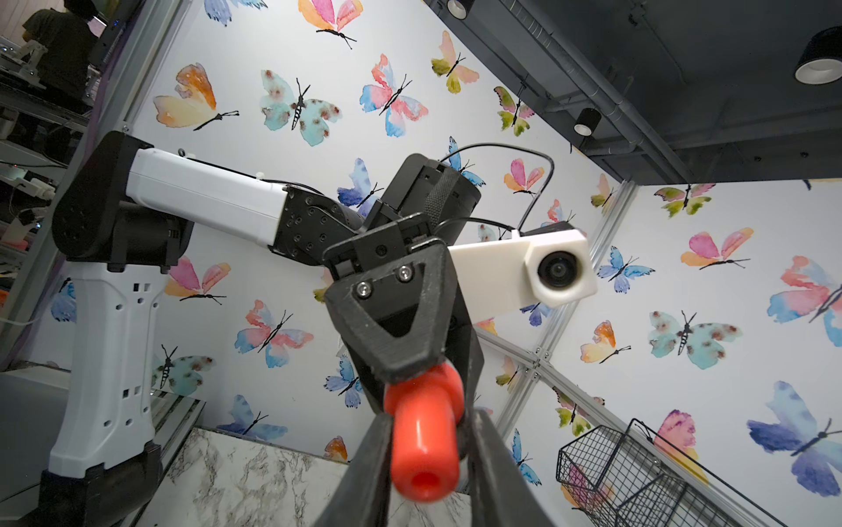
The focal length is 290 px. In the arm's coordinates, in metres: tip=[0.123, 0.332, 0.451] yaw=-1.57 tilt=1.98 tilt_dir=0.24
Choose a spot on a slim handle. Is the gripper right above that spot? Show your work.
Slim handle: at (423, 452)
Where the gripper would land: (425, 430)
Offset right in the image: about -0.005 m
Offset up in the image: about -0.024 m
Image right, in the arm's axes = (cos(yaw), sin(yaw)) = (cos(-1.57), sin(-1.57)) = (0.001, -1.000)
Image up, in the arm's axes = (-sin(yaw), cos(yaw)) = (1.000, 0.001)
Move = offset right * image right + offset up * image up = -0.005 * (0.001, -1.000) + (-0.024) * (1.000, 0.001) = (-0.024, 0.005) m
Target = tip + move = (0.123, 0.332) + (-0.024, 0.005) = (0.099, 0.337) m
Length of the move = sqrt((-0.024)^2 + 0.005^2) = 0.025 m
Lined up (within 0.02 m)? 0.025 >= 0.02, so no
